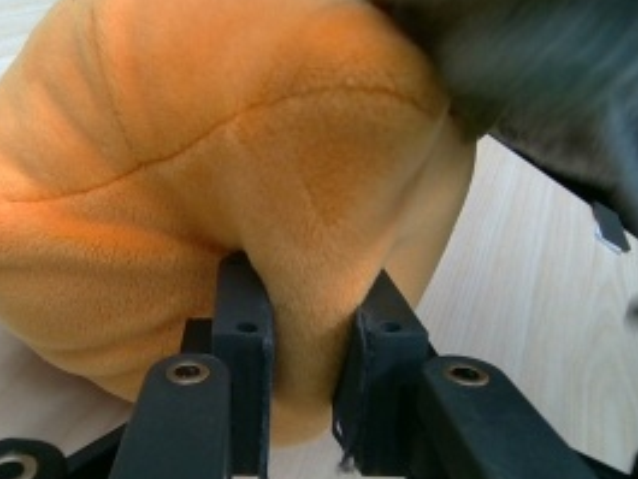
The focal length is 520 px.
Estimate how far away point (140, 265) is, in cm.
9.4
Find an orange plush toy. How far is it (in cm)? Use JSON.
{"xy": [213, 121], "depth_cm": 7.9}
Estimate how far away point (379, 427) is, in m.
0.078
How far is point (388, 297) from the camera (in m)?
0.089
